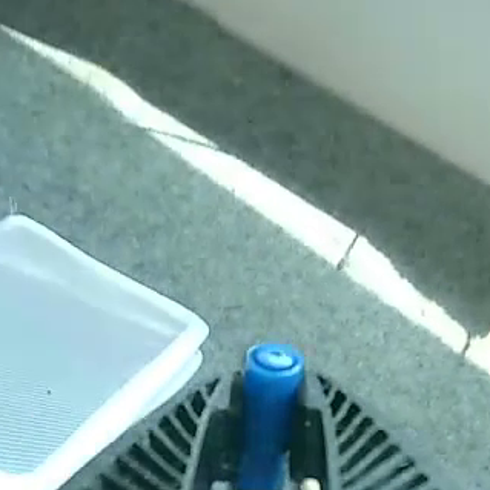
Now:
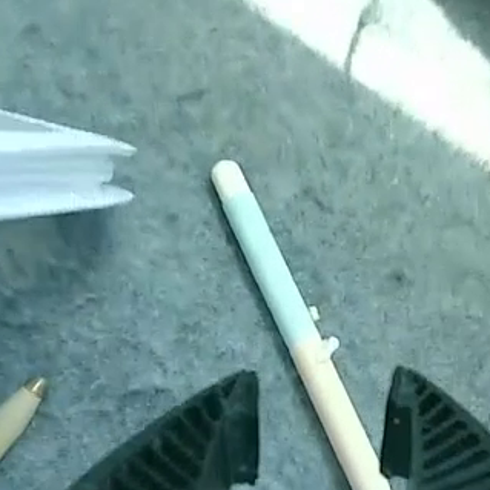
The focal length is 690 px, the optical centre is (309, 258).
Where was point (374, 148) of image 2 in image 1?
[346, 341]
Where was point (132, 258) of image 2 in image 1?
hidden
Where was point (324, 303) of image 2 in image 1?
hidden
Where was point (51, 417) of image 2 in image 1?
out of view
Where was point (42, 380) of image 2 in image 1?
hidden
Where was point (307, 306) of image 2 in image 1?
hidden
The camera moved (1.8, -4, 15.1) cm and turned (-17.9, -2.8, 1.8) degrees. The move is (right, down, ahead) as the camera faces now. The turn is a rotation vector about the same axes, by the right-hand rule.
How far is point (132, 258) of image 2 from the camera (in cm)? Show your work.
Same point in image 1: hidden, so can't triangulate
Depth by eye ≈ 24.5 cm
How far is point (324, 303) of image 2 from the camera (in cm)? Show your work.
Same point in image 1: hidden, so can't triangulate
Depth by eye ≈ 25.1 cm
